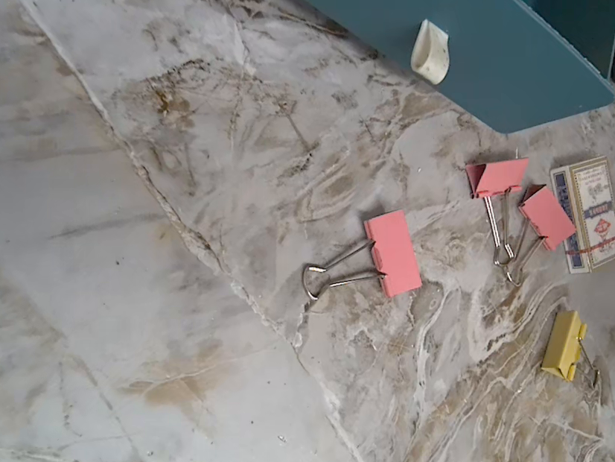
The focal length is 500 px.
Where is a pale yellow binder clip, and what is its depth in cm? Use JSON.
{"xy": [564, 346], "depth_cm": 40.9}
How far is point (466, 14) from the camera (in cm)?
22.0
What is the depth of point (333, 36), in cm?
33.2
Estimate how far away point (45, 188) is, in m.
0.245
